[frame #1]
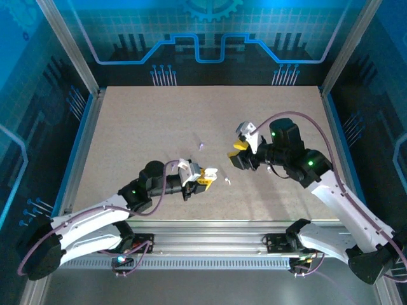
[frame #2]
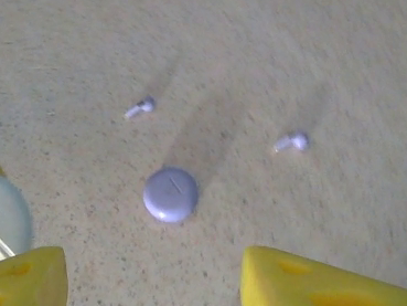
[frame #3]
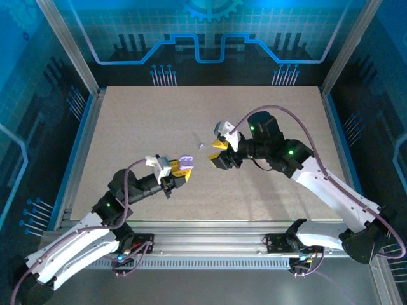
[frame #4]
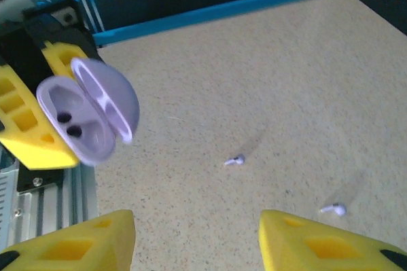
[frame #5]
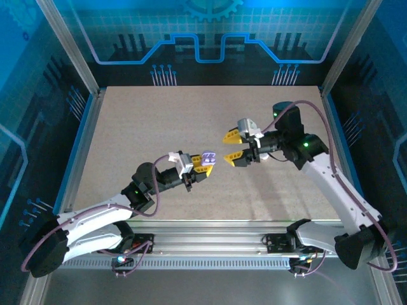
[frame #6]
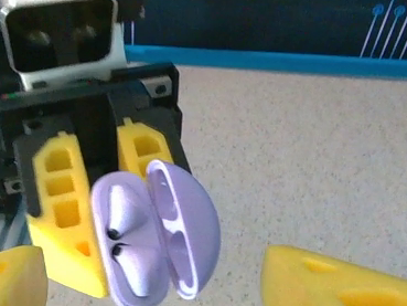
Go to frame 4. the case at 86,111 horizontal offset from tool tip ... left by 55 millimetres
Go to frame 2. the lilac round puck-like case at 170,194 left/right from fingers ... right by 18 millimetres
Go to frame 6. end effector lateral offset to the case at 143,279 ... left by 3 millimetres
